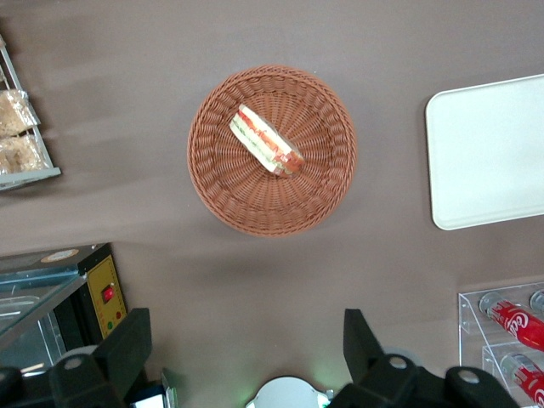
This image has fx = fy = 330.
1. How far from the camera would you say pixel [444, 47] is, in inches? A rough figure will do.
23 in
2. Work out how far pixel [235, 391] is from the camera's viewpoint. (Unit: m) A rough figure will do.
0.74 m
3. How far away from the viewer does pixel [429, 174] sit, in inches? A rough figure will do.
25 in
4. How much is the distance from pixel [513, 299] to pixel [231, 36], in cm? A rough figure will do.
77 cm
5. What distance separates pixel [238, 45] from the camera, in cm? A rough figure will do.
58 cm
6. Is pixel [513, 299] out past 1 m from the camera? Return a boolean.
False
